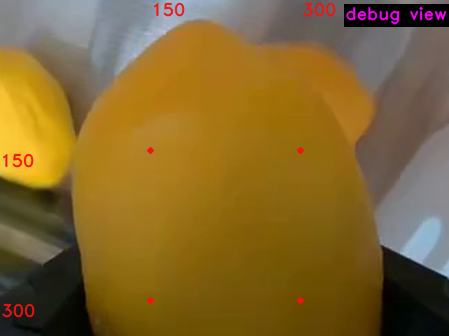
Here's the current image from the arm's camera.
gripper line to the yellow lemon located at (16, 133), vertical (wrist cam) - Up by 0.2 cm.
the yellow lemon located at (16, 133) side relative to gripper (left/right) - Left.
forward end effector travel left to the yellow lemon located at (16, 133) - 9.4 cm.
